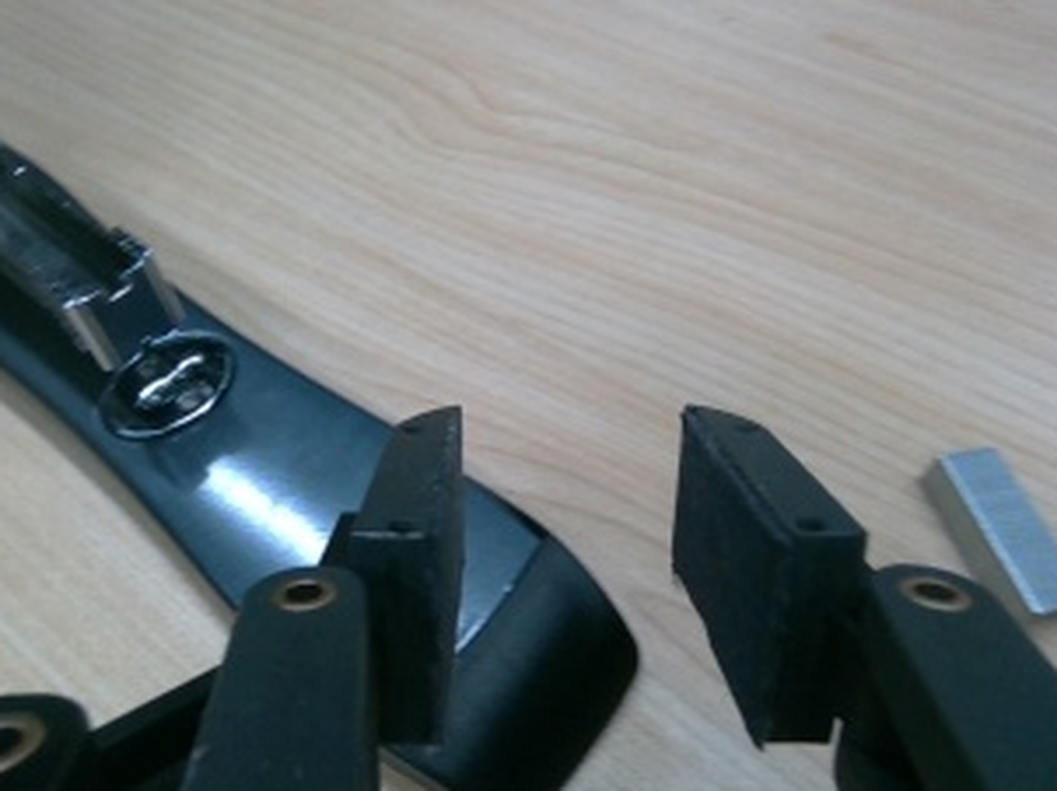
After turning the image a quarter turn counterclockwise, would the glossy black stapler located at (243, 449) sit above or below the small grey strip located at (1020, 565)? below
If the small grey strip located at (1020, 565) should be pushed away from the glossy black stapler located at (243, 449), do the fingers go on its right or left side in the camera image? left
